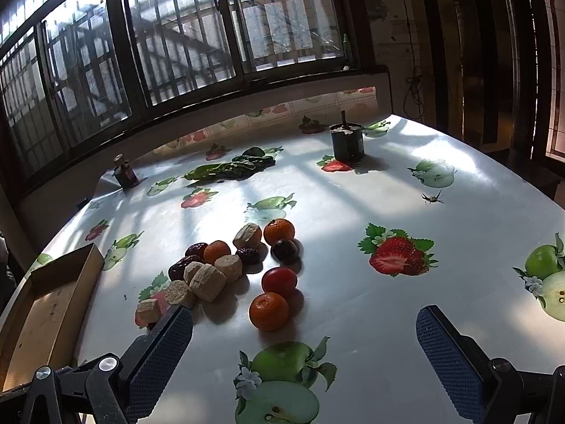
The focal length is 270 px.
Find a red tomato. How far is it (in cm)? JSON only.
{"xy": [280, 280], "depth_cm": 23.5}
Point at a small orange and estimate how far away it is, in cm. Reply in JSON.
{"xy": [270, 308], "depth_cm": 20.9}
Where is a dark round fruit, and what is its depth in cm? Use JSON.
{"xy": [285, 250], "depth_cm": 27.7}
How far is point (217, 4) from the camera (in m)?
1.01
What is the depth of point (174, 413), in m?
0.16
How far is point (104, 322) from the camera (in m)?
0.25
